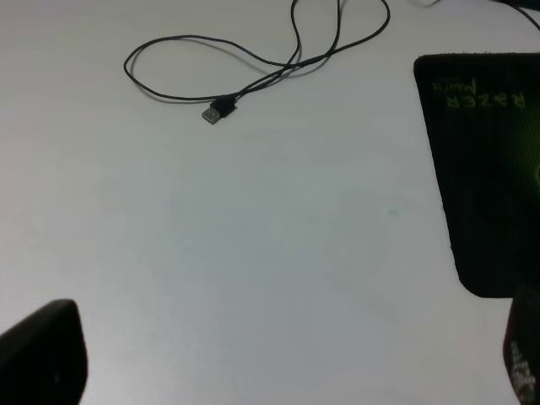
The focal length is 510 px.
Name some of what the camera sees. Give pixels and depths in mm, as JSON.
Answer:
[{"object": "USB plug", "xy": [218, 111], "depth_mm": 456}]

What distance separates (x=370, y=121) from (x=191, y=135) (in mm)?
160

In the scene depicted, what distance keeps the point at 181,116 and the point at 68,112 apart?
0.326ft

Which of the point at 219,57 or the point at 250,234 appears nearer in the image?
the point at 250,234

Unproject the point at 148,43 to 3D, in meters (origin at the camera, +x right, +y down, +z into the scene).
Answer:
(-0.123, -0.158, 0.504)

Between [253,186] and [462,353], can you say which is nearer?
[462,353]

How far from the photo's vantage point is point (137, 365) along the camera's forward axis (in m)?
0.34

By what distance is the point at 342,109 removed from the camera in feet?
1.52

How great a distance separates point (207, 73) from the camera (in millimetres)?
485

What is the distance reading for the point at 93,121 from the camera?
17.81 inches

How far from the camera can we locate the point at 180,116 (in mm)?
457

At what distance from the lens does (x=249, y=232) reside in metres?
0.40

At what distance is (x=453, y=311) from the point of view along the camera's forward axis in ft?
1.20

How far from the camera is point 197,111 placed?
0.46m

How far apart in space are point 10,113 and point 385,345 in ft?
1.21

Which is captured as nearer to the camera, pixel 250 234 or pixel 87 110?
pixel 250 234

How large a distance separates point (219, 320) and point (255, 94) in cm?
21.6

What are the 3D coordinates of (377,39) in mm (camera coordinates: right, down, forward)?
(103, -166, 514)
